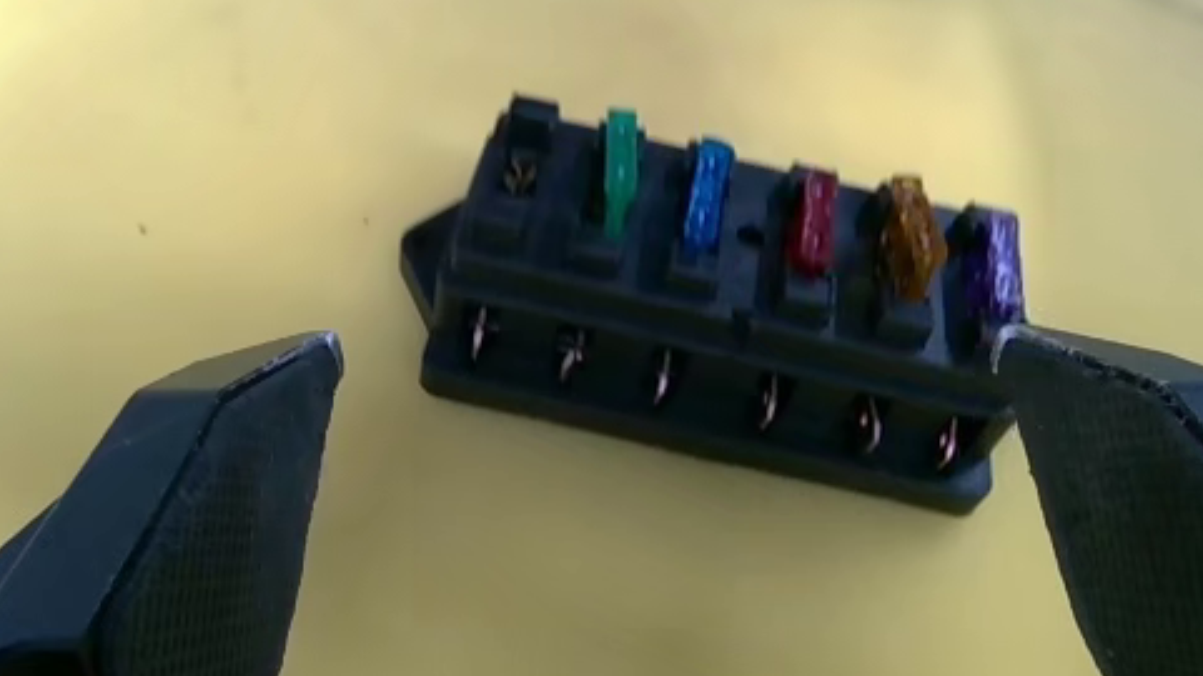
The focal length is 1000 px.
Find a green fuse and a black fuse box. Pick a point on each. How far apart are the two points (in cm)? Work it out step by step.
Green fuse: at (620, 143), depth ≈ 15.4 cm
Black fuse box: at (715, 354), depth ≈ 14.9 cm
Difference in the image plane ≈ 3.5 cm
Depth difference = 15.4 - 14.9 = 0.5 cm
Distance = sqrt(difference in the image plane^2 + depth difference^2) = sqrt(3.5^2 + 0.5^2) = 3.5 cm
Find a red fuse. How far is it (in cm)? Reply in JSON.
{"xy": [810, 244], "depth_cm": 14.8}
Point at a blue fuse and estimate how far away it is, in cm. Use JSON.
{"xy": [715, 156], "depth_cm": 15.5}
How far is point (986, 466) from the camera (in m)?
0.156
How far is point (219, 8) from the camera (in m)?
0.219
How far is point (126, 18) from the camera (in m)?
0.214
